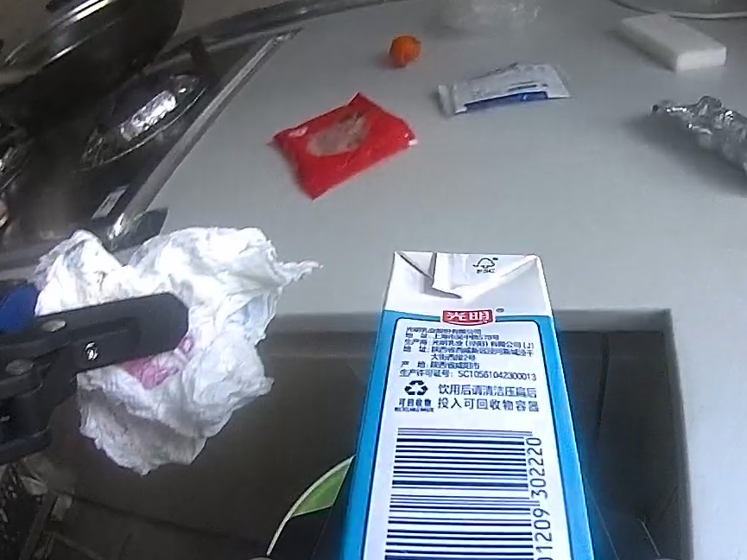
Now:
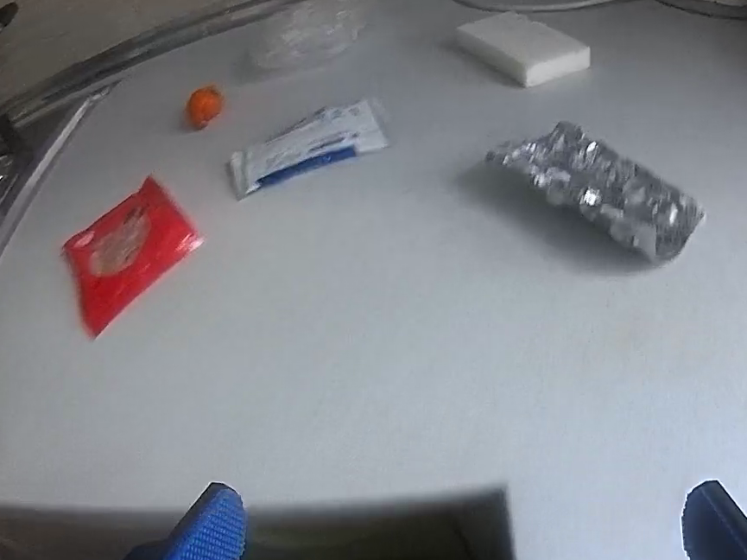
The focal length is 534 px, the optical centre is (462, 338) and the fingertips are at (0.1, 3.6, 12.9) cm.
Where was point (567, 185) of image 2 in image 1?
[711, 136]
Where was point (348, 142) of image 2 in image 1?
[540, 88]
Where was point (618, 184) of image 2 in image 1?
out of view
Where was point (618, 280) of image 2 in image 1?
out of view
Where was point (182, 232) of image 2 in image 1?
[401, 132]
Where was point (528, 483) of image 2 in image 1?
[682, 314]
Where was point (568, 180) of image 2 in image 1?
[711, 134]
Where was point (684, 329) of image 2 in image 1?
out of view
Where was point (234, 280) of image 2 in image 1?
[450, 168]
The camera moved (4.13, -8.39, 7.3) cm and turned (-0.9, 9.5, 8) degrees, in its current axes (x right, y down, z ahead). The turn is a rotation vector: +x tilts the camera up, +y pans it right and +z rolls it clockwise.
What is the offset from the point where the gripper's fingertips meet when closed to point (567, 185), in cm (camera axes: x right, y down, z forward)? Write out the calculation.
Match in image 1: (711, 136)
Lens distortion: too large to triangulate
Depth by eye ~ 26.8 cm
Right of the camera ~ 5.5 cm
Down from the camera ~ -8.0 cm
Offset = (right, down, depth) - fingertips = (5.5, -8.0, 26.8) - (0.1, 3.6, 12.9) = (5.4, -11.6, 13.9) cm
Between the fingers? no
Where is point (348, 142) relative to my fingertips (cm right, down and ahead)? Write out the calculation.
Match in image 1: (540, 88)
Lens distortion: too large to triangulate
Depth by eye ~ 32.5 cm
Right of the camera ~ -7.4 cm
Down from the camera ~ -12.8 cm
Offset = (right, down, depth) - fingertips = (-7.4, -12.8, 32.5) - (0.1, 3.6, 12.9) = (-7.5, -16.4, 19.6) cm
Between the fingers? no
